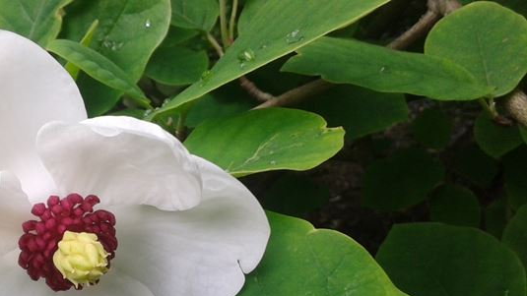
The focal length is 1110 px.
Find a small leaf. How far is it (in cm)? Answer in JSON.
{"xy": [385, 70], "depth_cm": 30.4}
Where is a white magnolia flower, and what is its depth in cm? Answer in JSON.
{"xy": [54, 238], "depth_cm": 26.5}
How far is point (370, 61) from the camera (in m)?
0.306
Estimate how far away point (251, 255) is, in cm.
26.8
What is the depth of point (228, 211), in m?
0.265
